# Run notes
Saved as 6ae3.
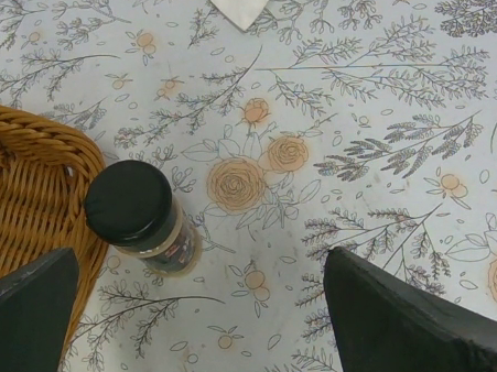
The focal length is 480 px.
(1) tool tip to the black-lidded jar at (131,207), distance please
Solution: Measured at the fingertips, my distance to the black-lidded jar at (131,207) is 7.4 centimetres.
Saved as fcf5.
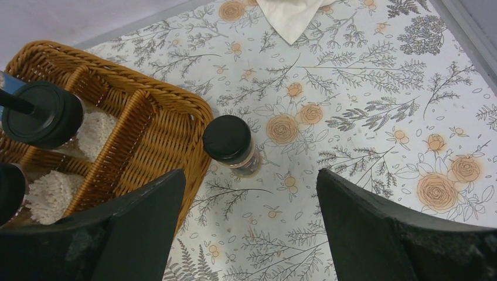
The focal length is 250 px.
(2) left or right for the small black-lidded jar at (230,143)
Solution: Relative to my fingers, the small black-lidded jar at (230,143) is on my left.
